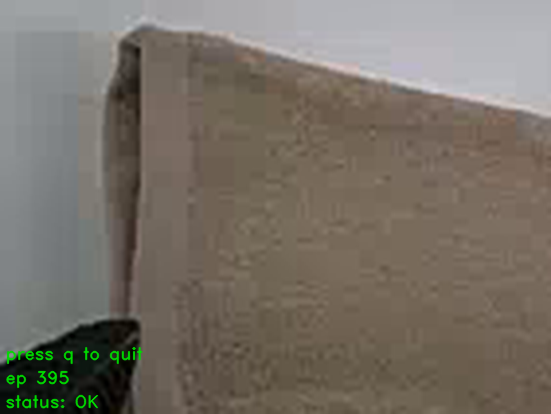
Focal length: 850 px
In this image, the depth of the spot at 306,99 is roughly 326mm.
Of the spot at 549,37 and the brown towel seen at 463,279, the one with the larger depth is the spot at 549,37.
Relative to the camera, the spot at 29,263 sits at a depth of 265mm.
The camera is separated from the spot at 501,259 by 345mm.
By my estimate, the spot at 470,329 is 321mm from the camera.
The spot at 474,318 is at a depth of 325mm.
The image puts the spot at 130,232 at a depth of 277mm.
